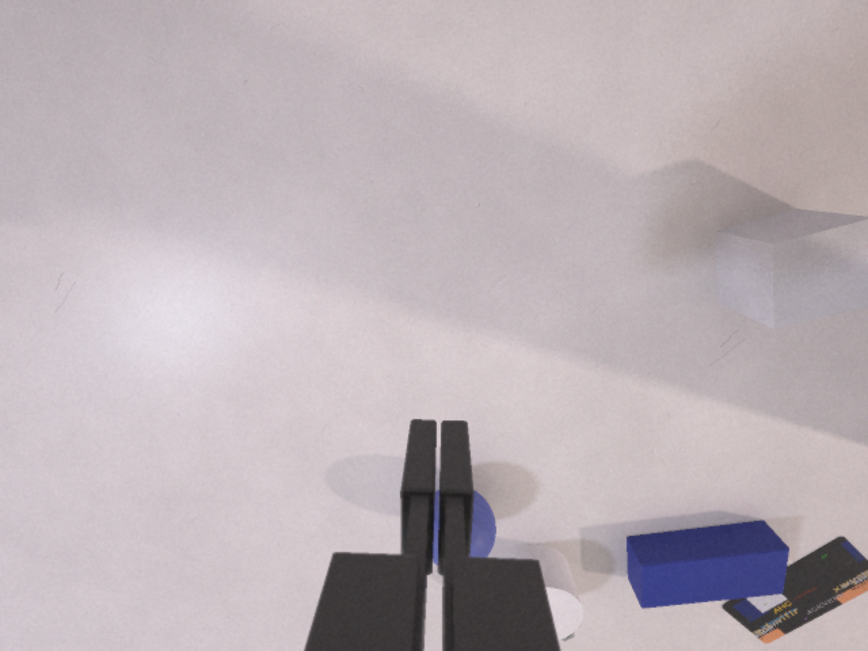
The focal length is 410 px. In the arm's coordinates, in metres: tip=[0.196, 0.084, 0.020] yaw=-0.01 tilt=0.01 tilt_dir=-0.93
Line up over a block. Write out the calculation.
Block: pixel (707, 564)
Spot straight below the gripper: (440, 320)
Error right in the image ≈ 0.153 m
Error up in the image ≈ -0.134 m
Image right, in the arm's axes = (cos(yaw), sin(yaw)) = (cos(-0.01), sin(-0.01)) = (1.000, -0.010)
Image up, in the arm's axes = (-sin(yaw), cos(yaw)) = (0.010, 1.000)
Move = error right × image right + error up × image up = 0.153 × (1.000, -0.010) + (-0.134) × (0.010, 1.000) = (0.152, -0.136) m
Goal = tip + move = (0.196, 0.084) + (0.152, -0.136) = (0.348, -0.052) m
Distance to move = √(0.152² + (-0.136)²) = 0.204 m
Lined up already (within 0.02 m)? 0.204 ≥ 0.02, so no
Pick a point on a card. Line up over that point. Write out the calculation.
Card: pixel (804, 592)
Spot straight below the gripper: (440, 320)
Error right in the image ≈ 0.239 m
Error up in the image ≈ -0.180 m
Image right, in the arm's axes = (cos(yaw), sin(yaw)) = (cos(-0.01), sin(-0.01)) = (1.000, -0.010)
Image up, in the arm's axes = (-sin(yaw), cos(yaw)) = (0.010, 1.000)
Move = error right × image right + error up × image up = 0.239 × (1.000, -0.010) + (-0.180) × (0.010, 1.000) = (0.237, -0.182) m
Goal = tip + move = (0.196, 0.084) + (0.237, -0.182) = (0.433, -0.098) m
Distance to move = √(0.237² + (-0.182)²) = 0.299 m
Lined up already (within 0.02 m)? 0.299 ≥ 0.02, so no
